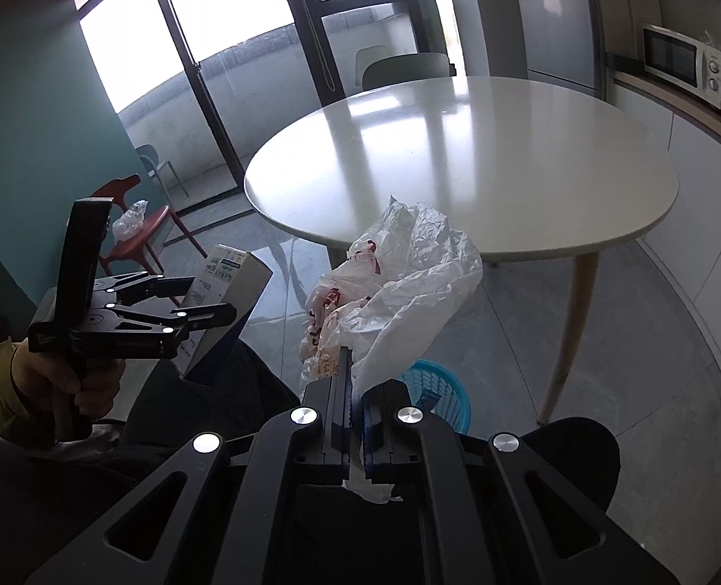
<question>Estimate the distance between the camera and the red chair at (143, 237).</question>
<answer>The distance between the lens and the red chair at (143, 237) is 120.0 cm.</answer>
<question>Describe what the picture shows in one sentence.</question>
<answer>A gripper holds a crumpled white plastic bag near a round white table, while a hand at the left uses another gripper to hold a small box in a room with chairs and glass doors.</answer>
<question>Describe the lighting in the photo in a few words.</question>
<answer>Bright daylight from the glass doors, dim foreground.</answer>
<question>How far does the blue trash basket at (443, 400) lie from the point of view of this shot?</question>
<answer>The camera's distance to the blue trash basket at (443, 400) comes out to 72.6 cm.</answer>
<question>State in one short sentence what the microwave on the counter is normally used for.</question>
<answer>It is used for heating or cooking food.</answer>
